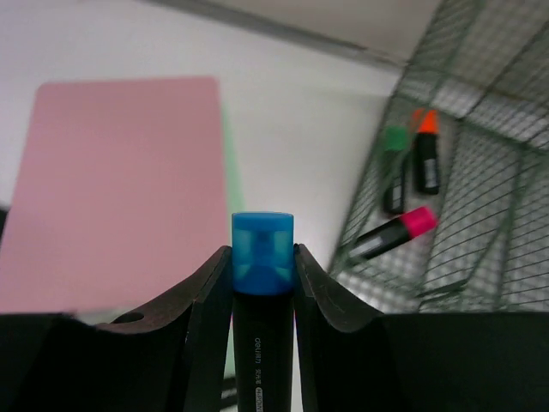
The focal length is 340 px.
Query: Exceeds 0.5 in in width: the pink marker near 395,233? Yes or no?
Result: Yes.
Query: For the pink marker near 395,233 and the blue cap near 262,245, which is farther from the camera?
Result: The pink marker.
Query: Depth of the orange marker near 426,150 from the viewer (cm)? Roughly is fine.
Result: 38 cm.
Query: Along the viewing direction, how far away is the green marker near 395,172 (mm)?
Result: 368 mm.
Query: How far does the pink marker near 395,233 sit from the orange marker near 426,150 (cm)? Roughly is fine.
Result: 11 cm.
